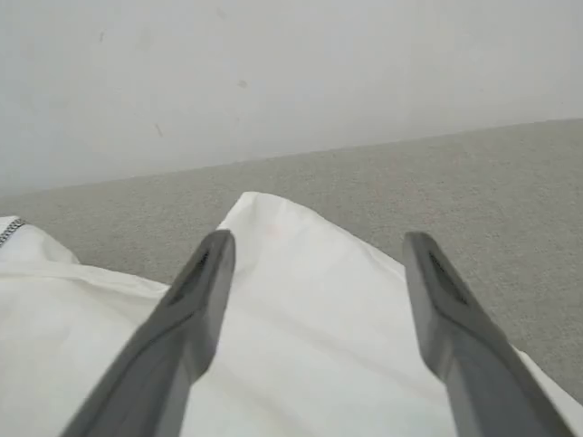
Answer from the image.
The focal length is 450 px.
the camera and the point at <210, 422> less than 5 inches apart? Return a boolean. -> false
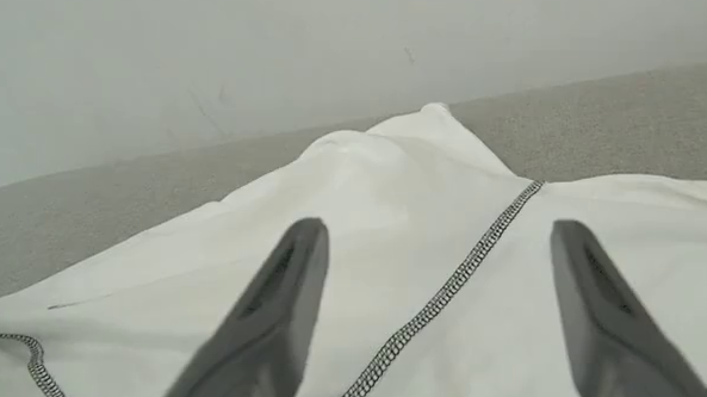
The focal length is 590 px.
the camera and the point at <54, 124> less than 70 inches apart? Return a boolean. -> true
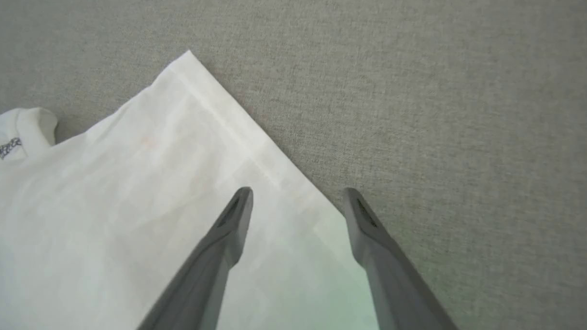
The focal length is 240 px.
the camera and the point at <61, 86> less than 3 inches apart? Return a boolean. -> false
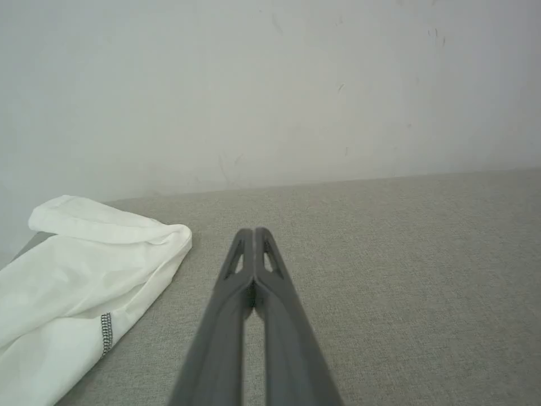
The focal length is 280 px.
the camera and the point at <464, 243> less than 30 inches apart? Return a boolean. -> true
